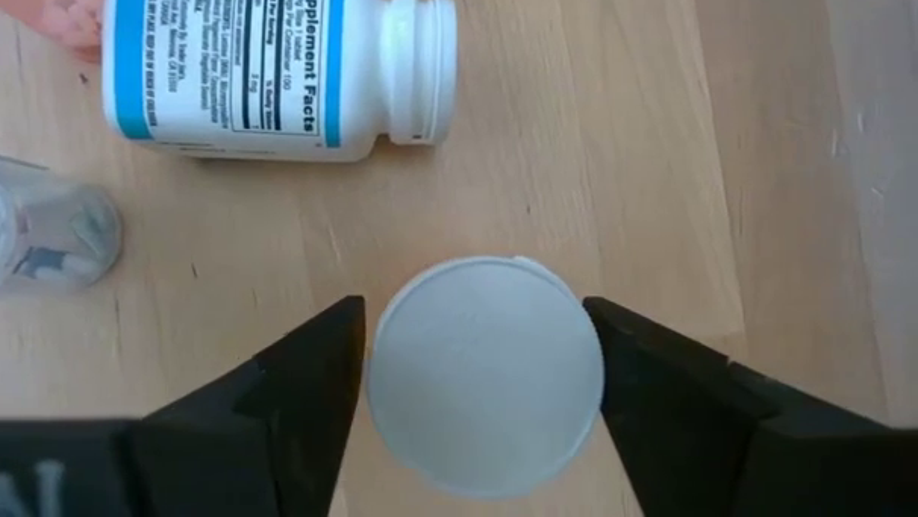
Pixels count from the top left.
(1) Tell me if the tool tip is pointed at the blue label @ (252, 62) with no more than 3.2 centimetres of miss.
Solution: no
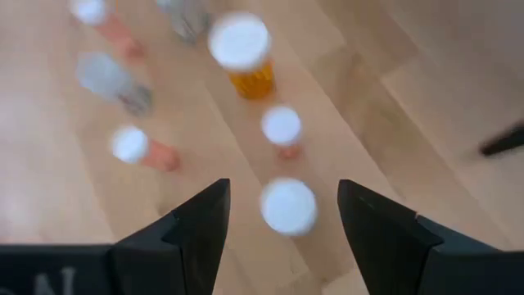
(2) Tell me if the tool tip is pointed at the white-capped bottle @ (288, 206) with no more than 2 centimetres of miss.
Solution: no
